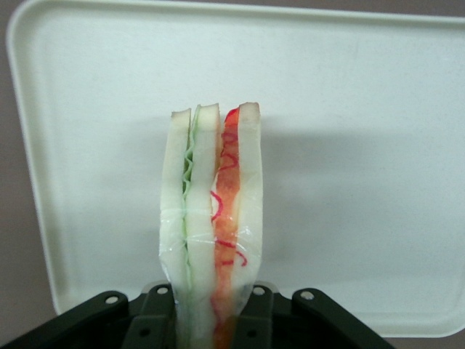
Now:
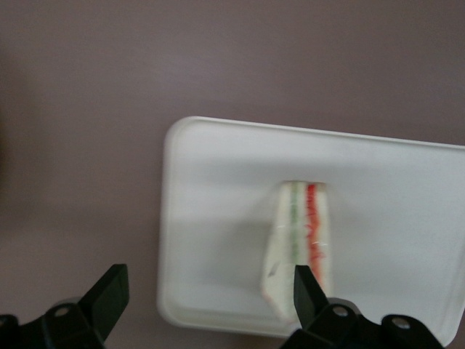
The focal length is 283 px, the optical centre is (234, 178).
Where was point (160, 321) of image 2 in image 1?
hidden
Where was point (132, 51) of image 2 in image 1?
out of view
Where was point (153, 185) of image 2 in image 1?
[10, 131]
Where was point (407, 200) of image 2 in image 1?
[407, 124]
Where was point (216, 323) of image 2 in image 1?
hidden
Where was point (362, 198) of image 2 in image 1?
[340, 126]
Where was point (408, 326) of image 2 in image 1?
on the gripper
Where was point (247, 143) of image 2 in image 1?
[149, 47]
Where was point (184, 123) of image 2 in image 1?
[36, 16]
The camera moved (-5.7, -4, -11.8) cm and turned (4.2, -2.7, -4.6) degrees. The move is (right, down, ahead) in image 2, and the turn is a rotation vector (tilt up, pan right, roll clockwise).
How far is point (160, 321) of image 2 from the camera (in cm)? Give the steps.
In image 1: hidden, so can't triangulate
Estimated depth ≈ 37.6 cm
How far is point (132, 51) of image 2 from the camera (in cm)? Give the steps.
In image 1: out of view, so can't triangulate
Estimated depth ≈ 30.3 cm
